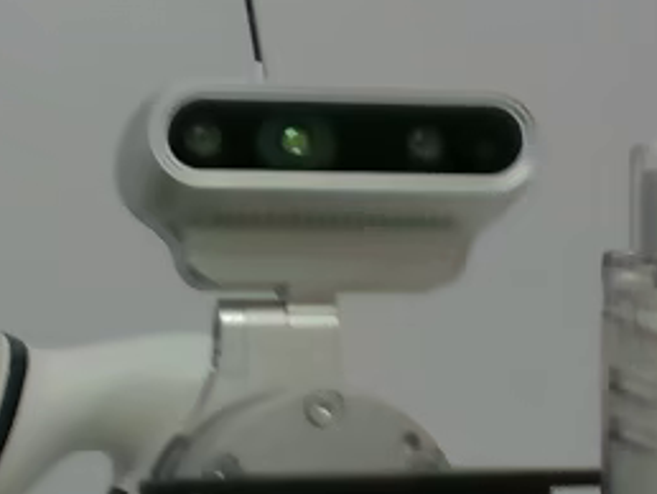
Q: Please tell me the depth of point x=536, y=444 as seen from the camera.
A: 791 mm
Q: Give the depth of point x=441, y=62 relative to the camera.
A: 781 mm
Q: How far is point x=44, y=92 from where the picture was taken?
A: 746 mm
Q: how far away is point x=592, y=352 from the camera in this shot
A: 793 mm
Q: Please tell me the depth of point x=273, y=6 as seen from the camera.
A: 770 mm
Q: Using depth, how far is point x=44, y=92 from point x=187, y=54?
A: 72 mm
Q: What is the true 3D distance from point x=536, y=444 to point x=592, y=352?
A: 55 mm
